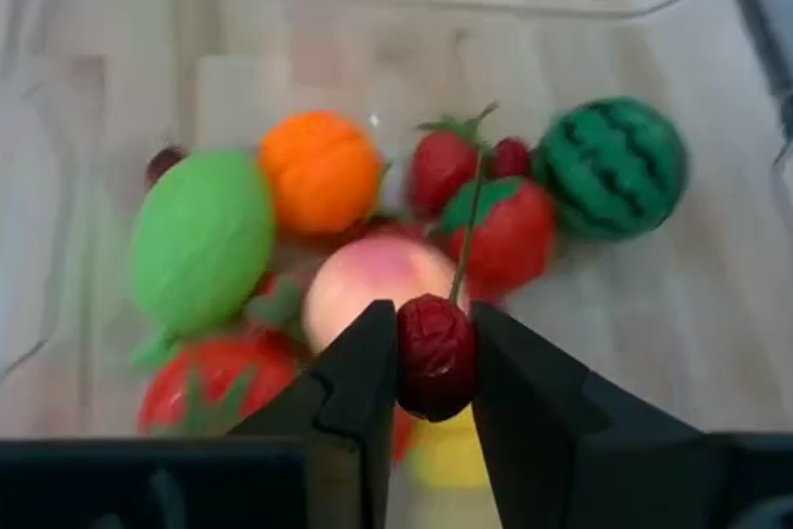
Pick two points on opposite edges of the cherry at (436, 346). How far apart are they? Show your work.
Actual size ~ 2.1 cm
Edges: (435, 295), (438, 421)
Apparent size = sqrt((438 - 435)**2 + (421 - 295)**2) = 126 px
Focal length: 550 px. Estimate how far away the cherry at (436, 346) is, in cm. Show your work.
Distance = focal length * actual size / apparent size = 550 * 2.1 / 126 = 9.2 cm
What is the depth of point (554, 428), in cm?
6.1
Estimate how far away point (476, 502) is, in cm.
21.5
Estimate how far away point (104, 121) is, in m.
0.248
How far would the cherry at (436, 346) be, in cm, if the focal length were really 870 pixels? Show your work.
Distance = focal length * actual size / apparent size = 870 * 2.1 / 126 = 14.5 cm
